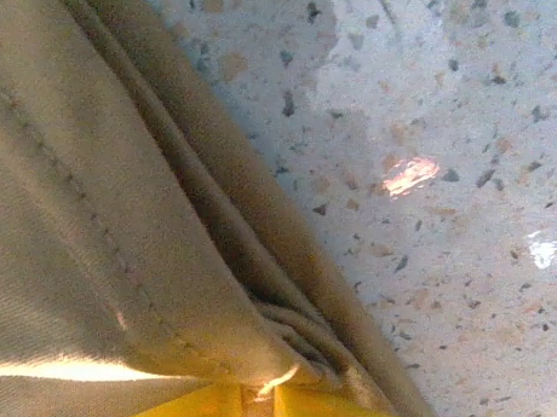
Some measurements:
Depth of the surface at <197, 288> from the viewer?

7.5 centimetres.

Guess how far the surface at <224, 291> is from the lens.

7.4 centimetres.

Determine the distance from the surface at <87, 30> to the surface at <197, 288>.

4.0 centimetres.

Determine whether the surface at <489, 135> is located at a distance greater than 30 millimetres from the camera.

Yes.

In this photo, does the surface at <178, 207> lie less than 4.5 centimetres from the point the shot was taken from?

No.

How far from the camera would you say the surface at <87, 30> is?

6.2 centimetres.

